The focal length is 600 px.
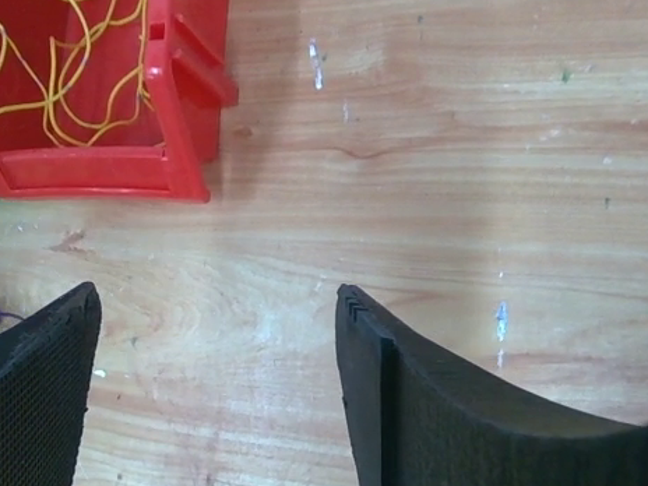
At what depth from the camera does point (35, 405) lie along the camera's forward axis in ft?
0.321

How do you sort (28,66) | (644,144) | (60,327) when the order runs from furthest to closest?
(28,66) > (644,144) > (60,327)

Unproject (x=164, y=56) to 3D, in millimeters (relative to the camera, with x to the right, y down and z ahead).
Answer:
(-60, -70, 217)

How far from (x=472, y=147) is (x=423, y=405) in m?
0.198

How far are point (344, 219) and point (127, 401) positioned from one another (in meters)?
0.139

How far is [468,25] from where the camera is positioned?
0.270 metres

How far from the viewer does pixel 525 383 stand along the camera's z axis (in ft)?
0.815

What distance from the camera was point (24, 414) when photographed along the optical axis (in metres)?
0.092

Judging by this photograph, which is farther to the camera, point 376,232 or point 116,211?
point 116,211

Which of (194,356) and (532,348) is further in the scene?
(194,356)

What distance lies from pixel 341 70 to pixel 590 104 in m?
0.105

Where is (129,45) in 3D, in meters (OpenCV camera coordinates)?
(-0.105, -0.106, 0.308)

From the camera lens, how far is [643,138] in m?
0.249

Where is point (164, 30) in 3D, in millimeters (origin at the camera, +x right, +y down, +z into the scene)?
(-61, -82, 221)

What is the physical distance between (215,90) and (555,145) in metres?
0.144

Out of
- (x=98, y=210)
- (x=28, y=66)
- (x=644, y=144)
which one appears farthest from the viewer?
(x=98, y=210)

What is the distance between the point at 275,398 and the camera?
0.891 ft

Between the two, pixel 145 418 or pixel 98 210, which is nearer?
pixel 145 418

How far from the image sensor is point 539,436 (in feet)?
0.176

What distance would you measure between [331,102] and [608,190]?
0.120 metres

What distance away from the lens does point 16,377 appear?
8.9 cm

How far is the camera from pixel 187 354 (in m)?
0.284

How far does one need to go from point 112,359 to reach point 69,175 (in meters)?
0.095
